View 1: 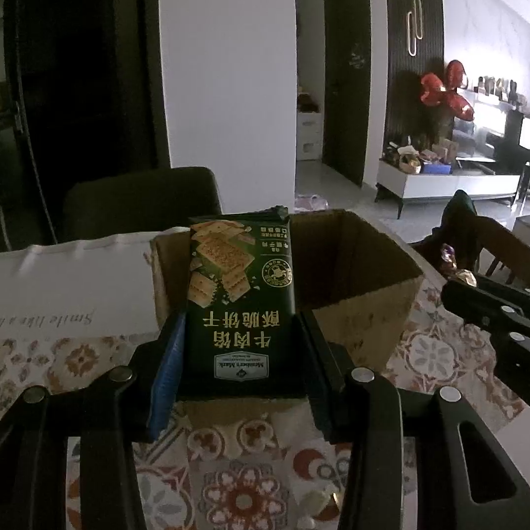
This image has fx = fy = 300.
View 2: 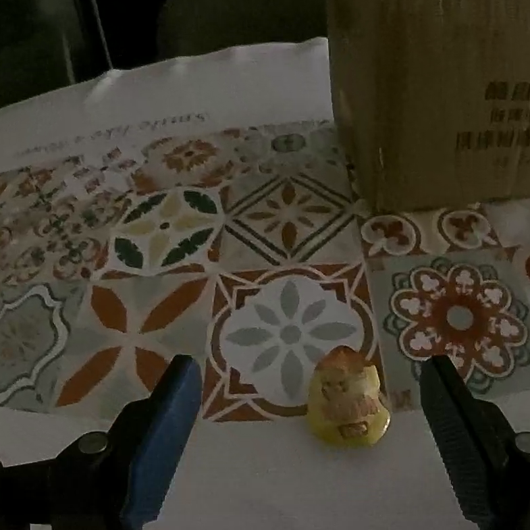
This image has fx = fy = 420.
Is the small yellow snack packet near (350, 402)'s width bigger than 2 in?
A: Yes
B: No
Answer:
B
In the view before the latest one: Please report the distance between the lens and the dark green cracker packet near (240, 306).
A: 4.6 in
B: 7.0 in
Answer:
A
